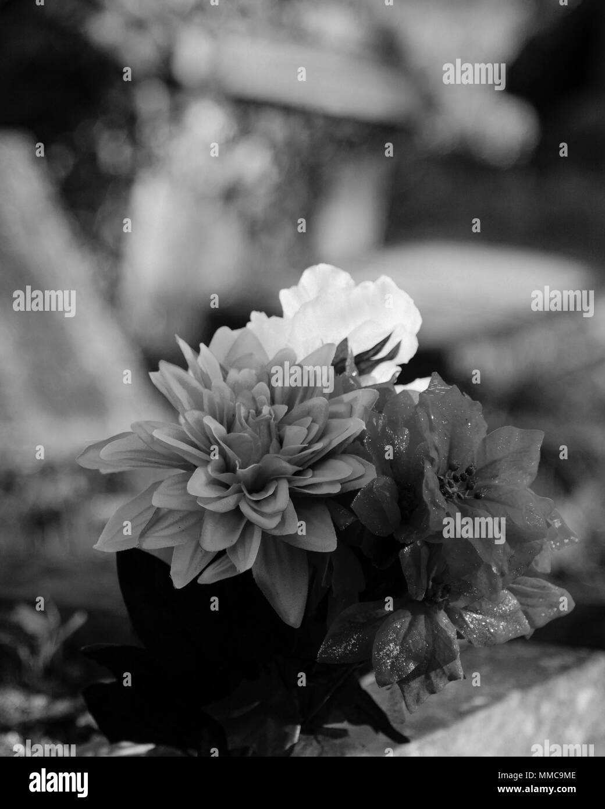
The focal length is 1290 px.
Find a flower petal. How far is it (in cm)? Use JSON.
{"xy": [127, 516], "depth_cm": 64.2}
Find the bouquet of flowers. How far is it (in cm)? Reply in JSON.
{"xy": [313, 531], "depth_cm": 61.1}
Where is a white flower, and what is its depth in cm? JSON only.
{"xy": [343, 319], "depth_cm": 68.8}
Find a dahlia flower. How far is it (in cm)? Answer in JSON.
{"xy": [240, 468], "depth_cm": 61.8}
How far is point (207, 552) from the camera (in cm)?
62.2
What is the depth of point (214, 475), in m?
0.61
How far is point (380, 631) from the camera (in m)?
0.61
